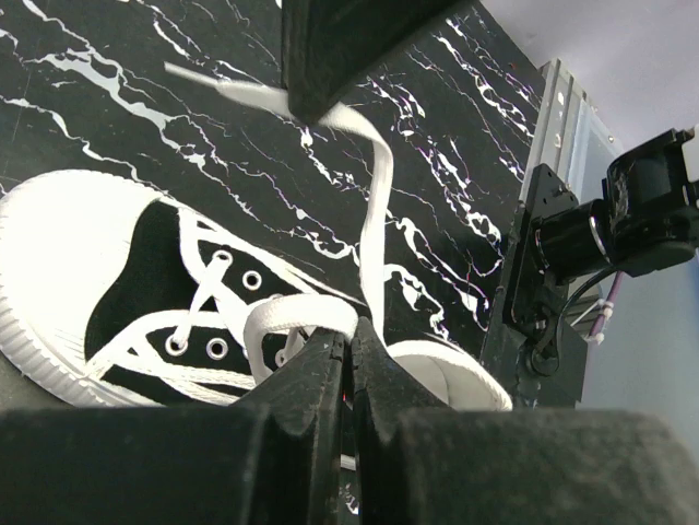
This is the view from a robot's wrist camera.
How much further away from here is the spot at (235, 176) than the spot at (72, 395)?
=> 9.9 centimetres
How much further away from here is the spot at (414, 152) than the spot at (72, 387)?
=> 20.5 centimetres
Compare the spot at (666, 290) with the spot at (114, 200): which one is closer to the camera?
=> the spot at (114, 200)
